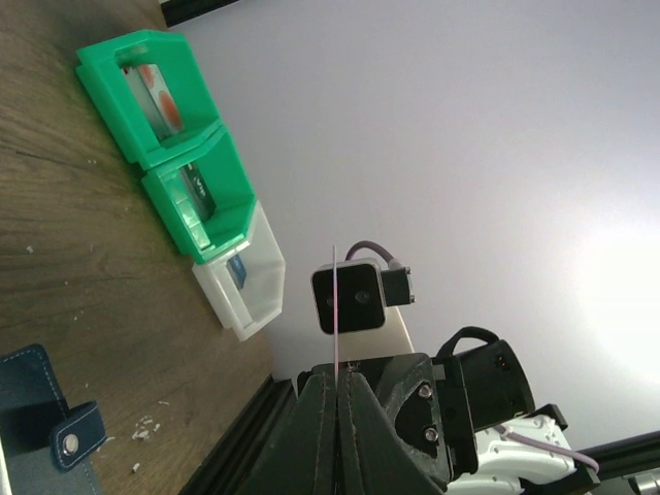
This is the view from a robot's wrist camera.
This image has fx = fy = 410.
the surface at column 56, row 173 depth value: 32.4cm.
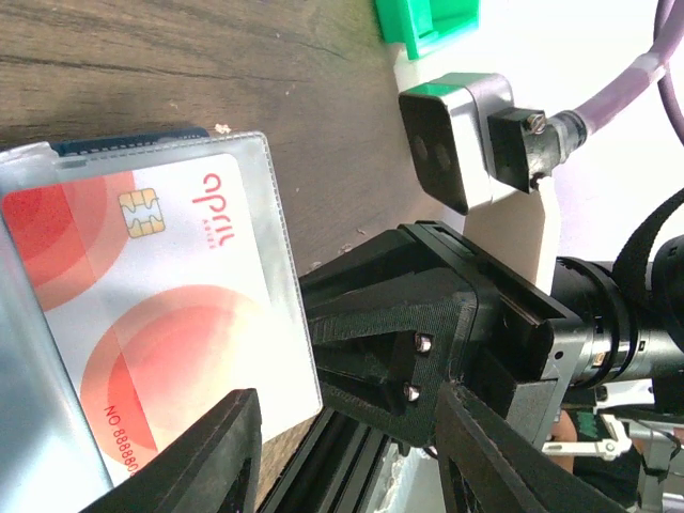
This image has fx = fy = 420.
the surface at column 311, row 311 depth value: 14.2cm.
